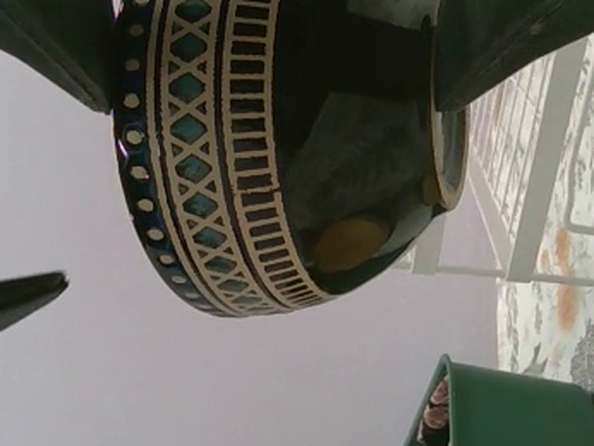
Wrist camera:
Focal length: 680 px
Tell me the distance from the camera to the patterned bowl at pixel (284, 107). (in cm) Approximately 13 centimeters
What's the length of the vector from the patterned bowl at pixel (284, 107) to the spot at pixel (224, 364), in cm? Approximately 55 centimeters
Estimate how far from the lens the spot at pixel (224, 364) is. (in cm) Approximately 65 centimeters
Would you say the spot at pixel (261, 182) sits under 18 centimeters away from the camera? Yes
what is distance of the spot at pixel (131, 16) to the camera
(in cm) Approximately 13 centimeters
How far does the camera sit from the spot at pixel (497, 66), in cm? Approximately 11 centimeters
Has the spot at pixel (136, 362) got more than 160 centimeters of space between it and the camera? No
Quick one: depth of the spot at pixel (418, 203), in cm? Approximately 15 centimeters
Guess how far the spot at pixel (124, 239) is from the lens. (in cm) Approximately 70 centimeters
